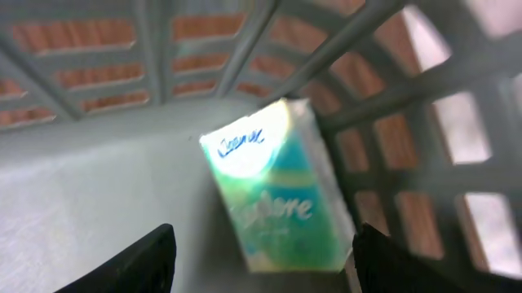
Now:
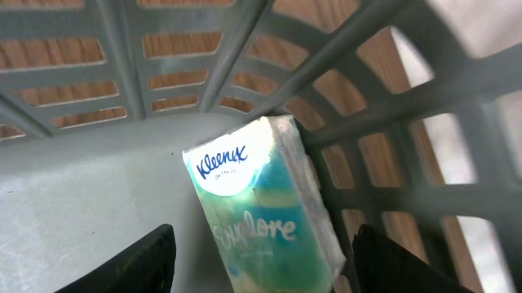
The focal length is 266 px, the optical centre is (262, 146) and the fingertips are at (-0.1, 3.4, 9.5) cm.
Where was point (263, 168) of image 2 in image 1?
[280, 150]
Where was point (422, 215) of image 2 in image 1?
[435, 196]
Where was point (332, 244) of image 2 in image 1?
[345, 224]
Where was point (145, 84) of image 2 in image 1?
[169, 67]
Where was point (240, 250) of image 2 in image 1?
[257, 229]
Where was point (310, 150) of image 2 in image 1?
[325, 134]
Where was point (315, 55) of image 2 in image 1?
[332, 38]
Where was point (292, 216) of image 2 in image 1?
[308, 195]
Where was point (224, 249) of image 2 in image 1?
[242, 228]
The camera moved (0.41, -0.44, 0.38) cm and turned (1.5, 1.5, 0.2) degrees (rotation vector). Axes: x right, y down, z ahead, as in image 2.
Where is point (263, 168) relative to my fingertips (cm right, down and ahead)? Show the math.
Same point in image 1: (280, 150)
Lens distortion: small
Without the rotation = (280, 150) rotated by (-1.5, -1.5, -0.2) degrees = (273, 157)
Shift in y = 157 - 168 = -11 px
Pixels from centre = 157 - 146 = 11 px
Depth = (focal length * move down - pixels from centre * move ahead) / shift = (266 * (-0.44) - 11 * 0.38) / (-11) = (-117.04 - 4.18) / (-11) = -121.22 / (-11) = 11.0 cm
Right of the camera = (x - centre x) * depth / focal length = (263 - 262) * 11.0 / 266 = 0.0 cm
Down from the camera = (y - centre y) * depth / focal length = (168 - 146) * 11.0 / 266 = 0.9 cm
Offset = (right, down, depth) - fingertips = (0.0, 0.9, 11.0) - (-0.1, 3.4, 9.5) = (0.1, -2.5, 1.5) cm
If I closed now, would that point be between the fingertips? no
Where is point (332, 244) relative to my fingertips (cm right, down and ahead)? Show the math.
Same point in image 1: (345, 224)
Lens distortion: small, but the parallax is too slight for a reliable depth
Depth by eye ≈ 11.4 cm
Right of the camera = (x - centre x) * depth / focal length = (332 - 262) * 11.4 / 266 = 3.0 cm
Down from the camera = (y - centre y) * depth / focal length = (244 - 146) * 11.4 / 266 = 4.2 cm
Offset = (right, down, depth) - fingertips = (3.0, 4.2, 11.4) - (-0.1, 3.4, 9.5) = (3.1, 0.8, 1.9) cm
If I closed now, would that point be between the fingertips? maybe
